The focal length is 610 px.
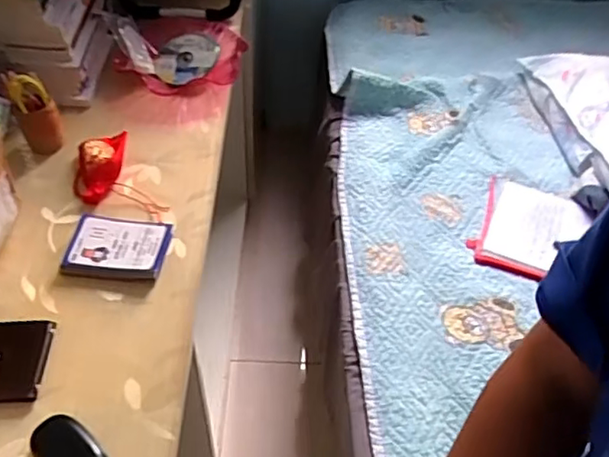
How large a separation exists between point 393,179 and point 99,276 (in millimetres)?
651

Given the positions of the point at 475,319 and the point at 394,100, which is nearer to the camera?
the point at 475,319

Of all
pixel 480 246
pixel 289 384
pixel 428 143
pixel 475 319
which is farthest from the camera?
pixel 289 384

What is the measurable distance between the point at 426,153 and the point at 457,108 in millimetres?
177

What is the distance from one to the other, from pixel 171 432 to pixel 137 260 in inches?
9.33

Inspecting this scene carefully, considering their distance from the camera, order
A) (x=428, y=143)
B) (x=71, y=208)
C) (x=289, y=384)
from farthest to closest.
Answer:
(x=289, y=384), (x=428, y=143), (x=71, y=208)

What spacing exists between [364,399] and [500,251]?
40.2cm

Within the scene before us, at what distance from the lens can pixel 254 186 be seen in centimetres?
177.0

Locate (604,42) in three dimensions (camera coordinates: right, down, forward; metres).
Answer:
(0.791, -0.490, 1.602)

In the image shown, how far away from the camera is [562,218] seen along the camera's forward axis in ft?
3.85

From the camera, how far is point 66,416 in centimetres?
66.4

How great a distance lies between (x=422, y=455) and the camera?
34.54 inches

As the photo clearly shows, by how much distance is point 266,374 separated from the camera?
1514 mm

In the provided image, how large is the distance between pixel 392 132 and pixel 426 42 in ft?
1.28

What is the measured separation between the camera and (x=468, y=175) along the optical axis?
125.7cm

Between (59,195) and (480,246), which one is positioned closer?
(59,195)

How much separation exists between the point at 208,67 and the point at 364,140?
1.267 feet

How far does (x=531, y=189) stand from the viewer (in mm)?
1246

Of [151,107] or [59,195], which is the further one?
[151,107]

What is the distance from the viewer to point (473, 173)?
1261 millimetres

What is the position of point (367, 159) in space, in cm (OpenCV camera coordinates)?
(13.2, -14.5, 127.3)

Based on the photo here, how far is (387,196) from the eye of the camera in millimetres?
1206

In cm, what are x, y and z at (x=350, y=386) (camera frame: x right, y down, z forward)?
(7.3, 25.1, 96.4)
